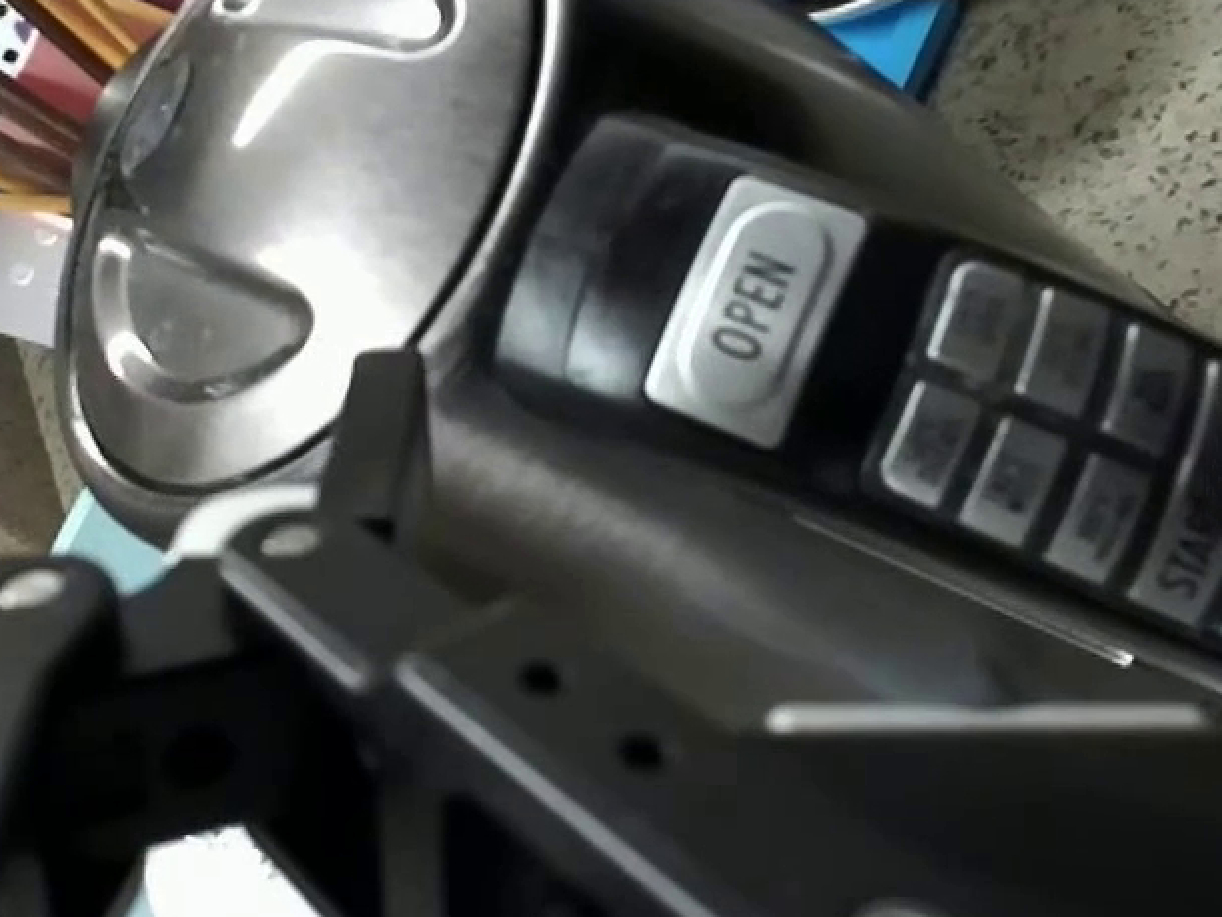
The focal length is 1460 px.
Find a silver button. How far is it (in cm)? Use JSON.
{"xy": [1055, 380], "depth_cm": 16.4}
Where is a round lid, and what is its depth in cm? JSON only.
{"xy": [300, 154], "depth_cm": 21.1}
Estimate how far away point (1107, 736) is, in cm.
9.7
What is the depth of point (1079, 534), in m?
0.16
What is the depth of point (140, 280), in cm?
22.9
